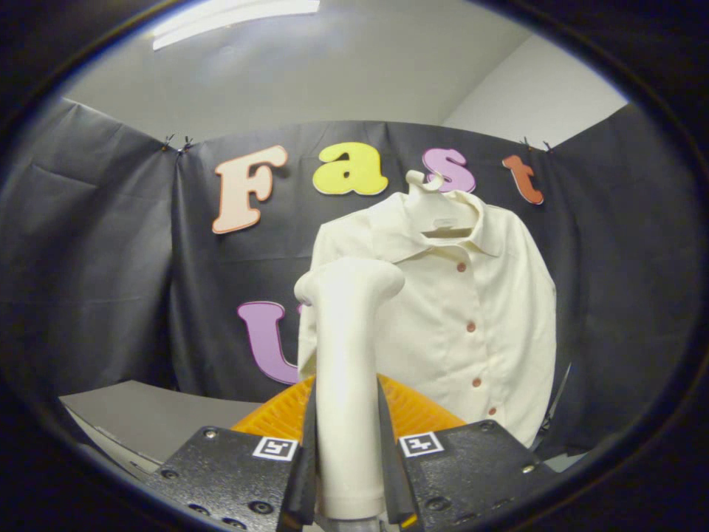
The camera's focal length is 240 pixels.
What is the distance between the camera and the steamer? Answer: The camera sees the steamer at a depth of 11.4 cm.
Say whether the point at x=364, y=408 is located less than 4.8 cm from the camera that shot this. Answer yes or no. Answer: No.
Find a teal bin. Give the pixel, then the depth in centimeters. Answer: No teal bin in view, so I can't say.
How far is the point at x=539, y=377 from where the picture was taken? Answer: Along the camera's viewing axis, the point at x=539, y=377 is 27.4 cm out.
